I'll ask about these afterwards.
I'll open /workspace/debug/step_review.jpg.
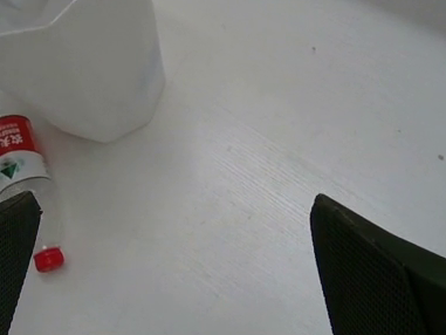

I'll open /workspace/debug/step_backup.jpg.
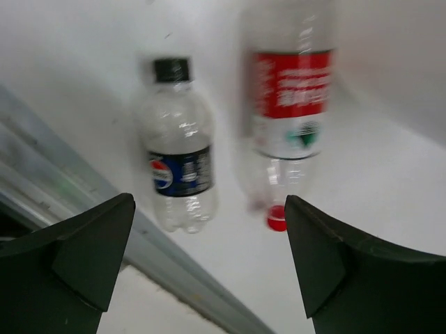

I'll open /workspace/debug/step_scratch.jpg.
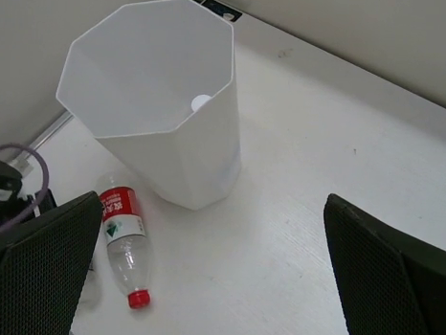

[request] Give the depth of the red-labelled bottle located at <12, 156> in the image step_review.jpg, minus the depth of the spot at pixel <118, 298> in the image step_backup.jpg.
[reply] 6.8 inches
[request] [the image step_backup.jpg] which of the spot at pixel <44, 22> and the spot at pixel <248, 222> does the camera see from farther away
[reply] the spot at pixel <248, 222>
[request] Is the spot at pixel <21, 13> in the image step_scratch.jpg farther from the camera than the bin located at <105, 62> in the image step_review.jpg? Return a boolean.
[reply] true
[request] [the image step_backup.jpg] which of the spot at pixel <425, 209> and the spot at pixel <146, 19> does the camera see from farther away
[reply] the spot at pixel <425, 209>
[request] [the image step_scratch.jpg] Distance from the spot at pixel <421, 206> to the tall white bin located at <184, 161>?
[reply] about 15.6 inches
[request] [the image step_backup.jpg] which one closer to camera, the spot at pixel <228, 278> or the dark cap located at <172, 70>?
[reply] the dark cap located at <172, 70>
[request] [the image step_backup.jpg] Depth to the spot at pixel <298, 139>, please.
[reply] about 9.5 inches
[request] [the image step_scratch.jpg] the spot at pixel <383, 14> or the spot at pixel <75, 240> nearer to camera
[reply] the spot at pixel <75, 240>
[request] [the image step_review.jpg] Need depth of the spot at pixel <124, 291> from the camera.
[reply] about 20.9 inches
